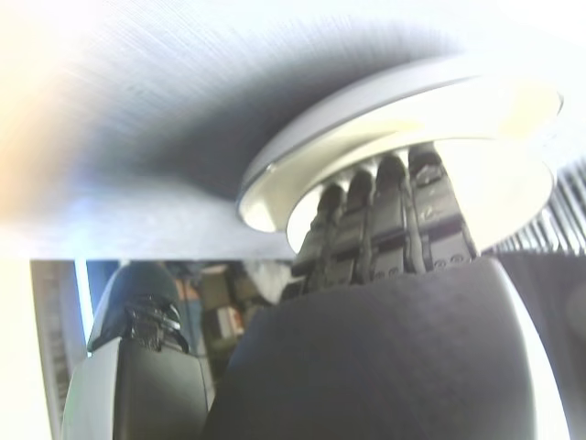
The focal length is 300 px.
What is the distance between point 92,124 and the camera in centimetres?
9.9

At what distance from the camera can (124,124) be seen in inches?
4.08

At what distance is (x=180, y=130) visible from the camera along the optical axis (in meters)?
0.114

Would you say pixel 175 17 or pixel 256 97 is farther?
pixel 256 97

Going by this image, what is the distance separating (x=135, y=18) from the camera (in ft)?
0.233

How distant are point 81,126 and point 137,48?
0.040 metres

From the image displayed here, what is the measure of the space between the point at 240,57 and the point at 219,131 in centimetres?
3.6

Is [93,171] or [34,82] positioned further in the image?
[93,171]

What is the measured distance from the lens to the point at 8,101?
8.2 cm

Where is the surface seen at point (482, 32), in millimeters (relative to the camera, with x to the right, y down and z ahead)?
(59, -71, 105)

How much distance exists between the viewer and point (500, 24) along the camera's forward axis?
0.337 feet

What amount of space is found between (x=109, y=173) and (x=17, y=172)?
0.030m

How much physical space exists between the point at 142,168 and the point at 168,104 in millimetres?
44

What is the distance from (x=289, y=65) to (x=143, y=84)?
45 mm

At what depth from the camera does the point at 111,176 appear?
0.432 feet

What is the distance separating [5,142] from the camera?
0.316ft

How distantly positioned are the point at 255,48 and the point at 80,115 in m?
0.060

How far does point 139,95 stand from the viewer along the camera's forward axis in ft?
0.307

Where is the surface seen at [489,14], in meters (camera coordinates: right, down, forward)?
(0.058, -0.072, 0.097)

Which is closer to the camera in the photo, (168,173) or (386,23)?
(386,23)

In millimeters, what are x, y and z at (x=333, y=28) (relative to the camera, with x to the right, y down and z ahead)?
(6, -60, 88)
